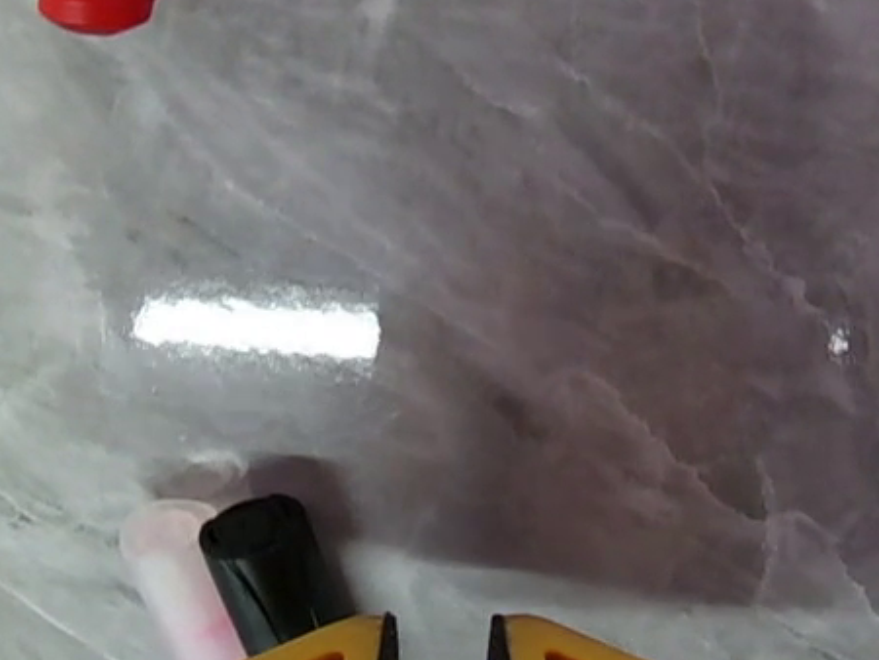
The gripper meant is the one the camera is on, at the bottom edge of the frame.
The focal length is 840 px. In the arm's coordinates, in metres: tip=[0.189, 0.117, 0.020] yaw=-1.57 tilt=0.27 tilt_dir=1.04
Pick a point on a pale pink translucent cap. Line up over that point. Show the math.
Pale pink translucent cap: pixel (178, 582)
Going straight down, the gripper lands at: (484, 569)
Error right in the image ≈ -0.041 m
Error up in the image ≈ -0.004 m
Image right, in the arm's axes = (cos(yaw), sin(yaw)) = (cos(-1.57), sin(-1.57)) = (0.001, -1.000)
Image up, in the arm's axes = (-sin(yaw), cos(yaw)) = (1.000, 0.001)
Move = error right · image right + error up · image up = -0.041 · (0.001, -1.000) + (-0.004) · (1.000, 0.001) = (-0.004, 0.041) m
Target = tip + move = (0.189, 0.117) + (-0.004, 0.041) = (0.185, 0.158) m
Length of the move = √((-0.004)² + 0.041²) = 0.041 m
Already lined up (within 0.02 m)? 0.041 ≥ 0.02, so no
